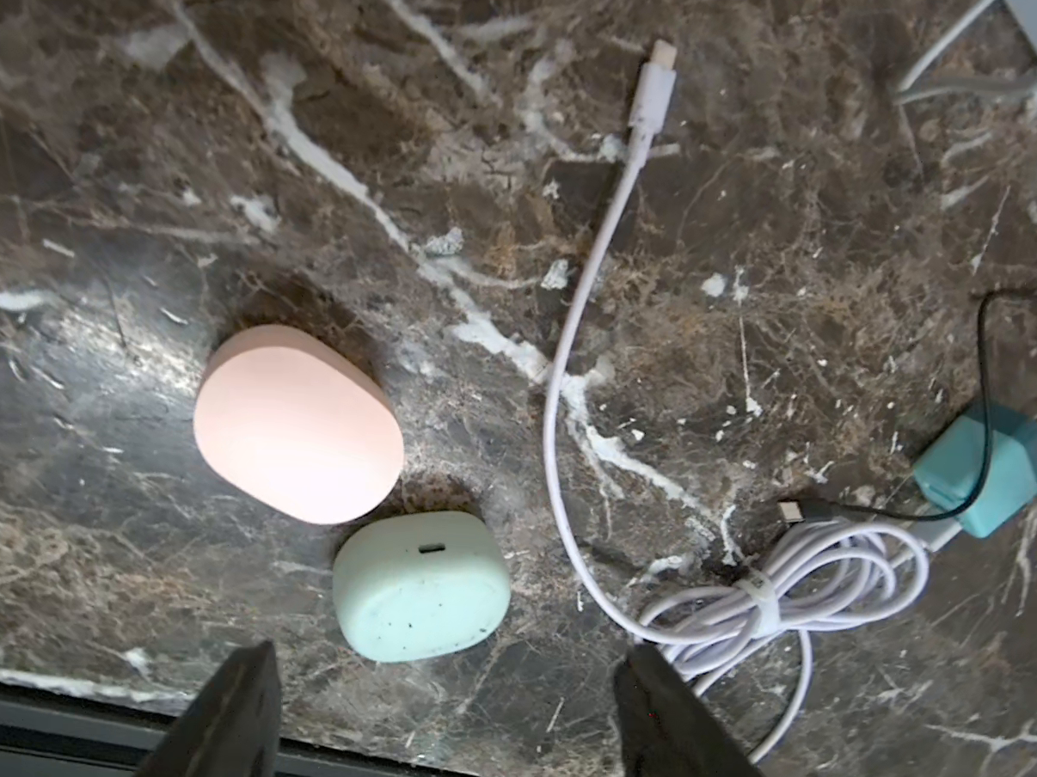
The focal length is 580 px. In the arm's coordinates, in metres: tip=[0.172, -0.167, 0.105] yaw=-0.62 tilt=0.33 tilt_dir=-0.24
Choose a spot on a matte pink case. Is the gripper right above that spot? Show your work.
Matte pink case: pixel (297, 425)
Where the gripper would land: (361, 453)
Gap right in the image ~ -0.016 m
Gap up in the image ~ 0.011 m
Image right, in the arm's axes = (cos(yaw), sin(yaw)) = (cos(-0.62), sin(-0.62)) = (0.814, -0.581)
Image up, in the arm's axes = (-sin(yaw), cos(yaw)) = (0.581, 0.814)
Move = gap right * image right + gap up * image up = -0.016 * (0.814, -0.581) + 0.011 * (0.581, 0.814) = (-0.007, 0.018) m
Goal = tip + move = (0.172, -0.167) + (-0.007, 0.018) = (0.165, -0.149) m
Distance to move = sqrt((-0.007)**2 + 0.018**2) = 0.019 m
Lined up (within 0.02 m)? 0.019 < 0.02, so yes
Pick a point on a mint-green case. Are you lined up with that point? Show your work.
Mint-green case: pixel (420, 585)
Where the gripper would land: (361, 453)
Gap right in the image ~ 0.016 m
Gap up in the image ~ -0.044 m
Image right, in the arm's axes = (cos(yaw), sin(yaw)) = (cos(-0.62), sin(-0.62)) = (0.814, -0.581)
Image up, in the arm's axes = (-sin(yaw), cos(yaw)) = (0.581, 0.814)
Move = gap right * image right + gap up * image up = 0.016 * (0.814, -0.581) + (-0.044) * (0.581, 0.814) = (-0.013, -0.045) m
Goal = tip + move = (0.172, -0.167) + (-0.013, -0.045) = (0.159, -0.212) m
Distance to move = sqrt((-0.013)**2 + (-0.045)**2) = 0.047 m
Lined up (within 0.02 m)? 0.047 >= 0.02, so no
